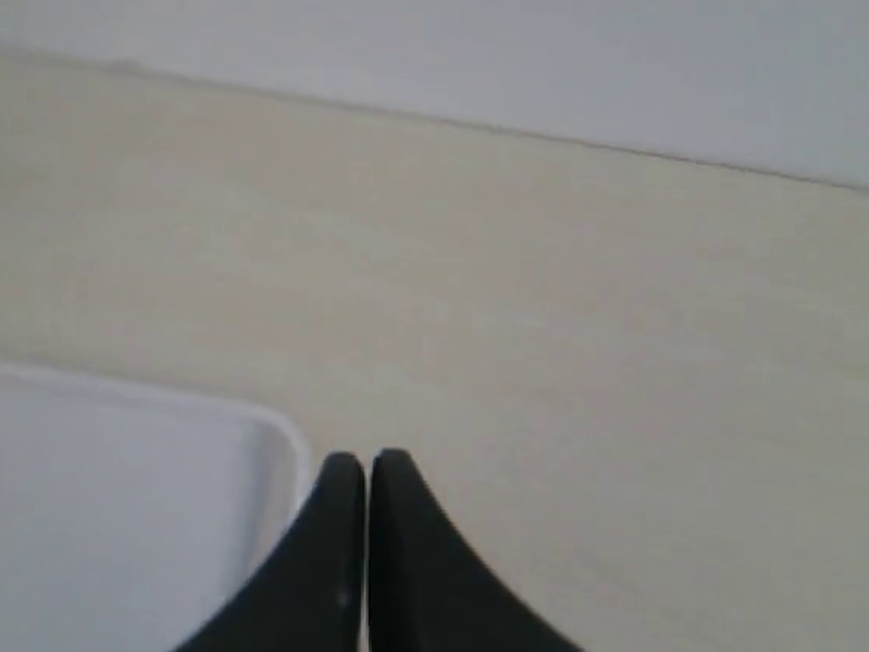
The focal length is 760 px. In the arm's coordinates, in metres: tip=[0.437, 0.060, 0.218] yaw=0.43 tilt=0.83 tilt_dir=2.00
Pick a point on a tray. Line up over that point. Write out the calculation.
Tray: at (64, 522)
Going straight down, the gripper lands at: (357, 624)
Gap right in the image ≈ -0.129 m
Gap up in the image ≈ 0.040 m
Image right, in the arm's axes = (cos(yaw), sin(yaw)) = (cos(0.43), sin(0.43)) = (0.909, 0.417)
Image up, in the arm's axes = (-sin(yaw), cos(yaw)) = (-0.417, 0.909)
Move = gap right × image right + gap up × image up = -0.129 × (0.909, 0.417) + 0.040 × (-0.417, 0.909) = (-0.134, -0.017) m
New position = tip + move = (0.437, 0.060) + (-0.134, -0.017) = (0.303, 0.043) m
Distance to move = √((-0.134)² + (-0.017)²) = 0.135 m
Already lined up (within 0.02 m)? 0.135 ≥ 0.02, so no
